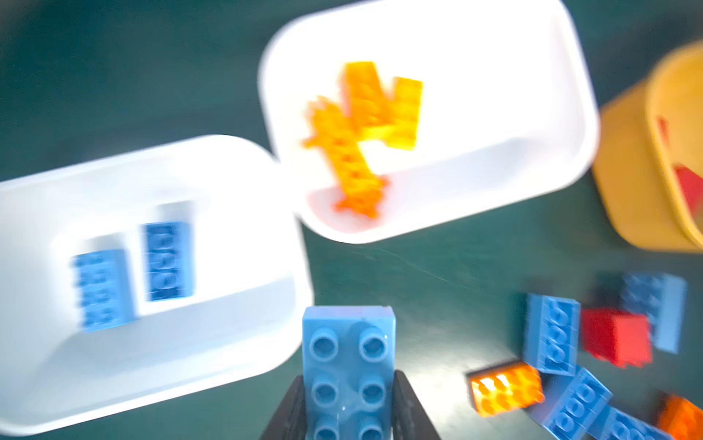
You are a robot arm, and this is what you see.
d(the blue brick seen at [348, 355], pixel [357, 150]):
180 millimeters.
closest to lens, pixel [279, 77] or the blue brick seen at [348, 355]:
The blue brick seen at [348, 355].
pixel [120, 15] / pixel [194, 159] distance:
184 millimeters.
point-to-point distance pixel [59, 134]–pixel [58, 48]:
79 millimeters.
